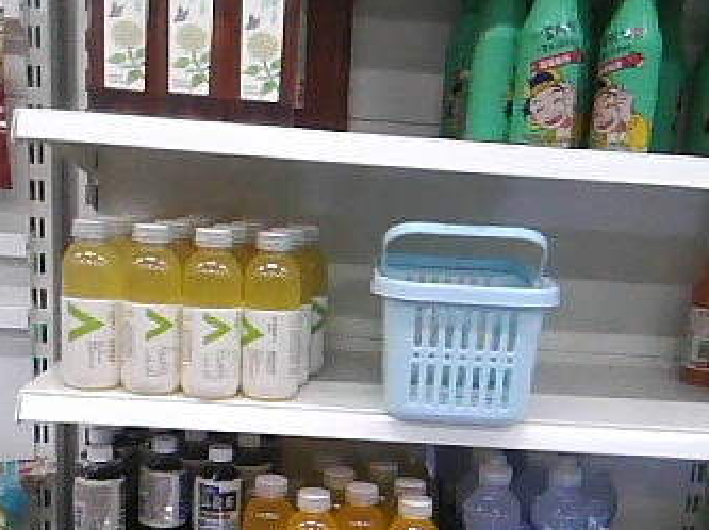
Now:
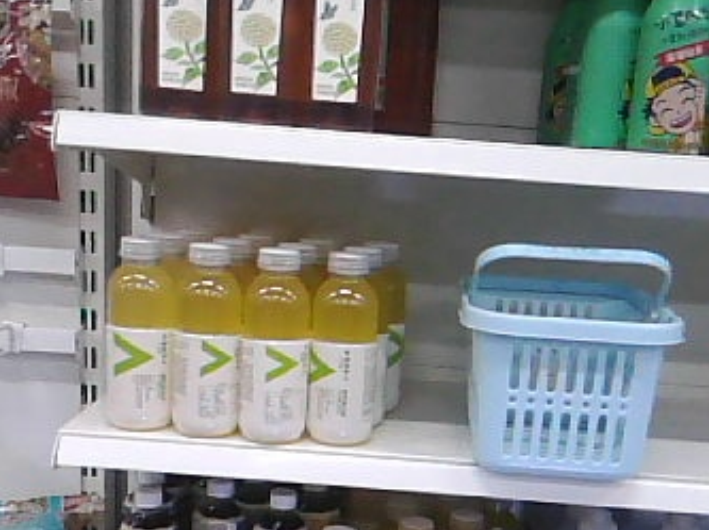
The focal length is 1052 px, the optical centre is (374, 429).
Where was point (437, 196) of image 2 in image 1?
[354, 185]
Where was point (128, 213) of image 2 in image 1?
[76, 200]
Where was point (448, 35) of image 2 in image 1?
[360, 42]
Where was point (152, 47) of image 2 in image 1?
[99, 53]
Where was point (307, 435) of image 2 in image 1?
[241, 391]
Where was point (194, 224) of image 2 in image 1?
[137, 208]
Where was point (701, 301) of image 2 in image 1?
[585, 277]
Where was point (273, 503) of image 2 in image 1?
[212, 457]
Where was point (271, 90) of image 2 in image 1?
[204, 90]
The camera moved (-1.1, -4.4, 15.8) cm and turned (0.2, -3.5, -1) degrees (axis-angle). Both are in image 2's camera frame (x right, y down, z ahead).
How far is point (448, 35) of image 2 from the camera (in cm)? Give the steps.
In image 1: (360, 42)
Lens distortion: small
With the camera's turn undone = (360, 42) rotated by (-0.2, 3.5, 1) degrees = (431, 46)
Parallax in x = 431 − 448 = -17 px
Pixels from centre = 431 − 374 = 57 px
Depth = (focal length × move right − pixels from centre × move ahead) ÷ parallax = (1052 × (-1.1) − 57 × 15.8) ÷ (-17) = (-1157.2 − 900.6) ÷ (-17) = -2057.8 ÷ (-17) = 121.0 cm
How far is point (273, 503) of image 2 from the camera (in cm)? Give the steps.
In image 1: (212, 457)
Lens distortion: small
With the camera's turn undone = (212, 457) rotated by (-0.2, 3.5, 1) degrees = (277, 458)
Parallax in y = 458 − 503 = -45 px
Pixels from centre = 458 − 429 = 29 px
Depth = (focal length × move down − pixels from centre × move ahead) ÷ parallax = (1052 × (-4.4) − 29 × 15.8) ÷ (-45) = (-4628.8 − 458.2) ÷ (-45) = -5087 ÷ (-45) = 113.0 cm
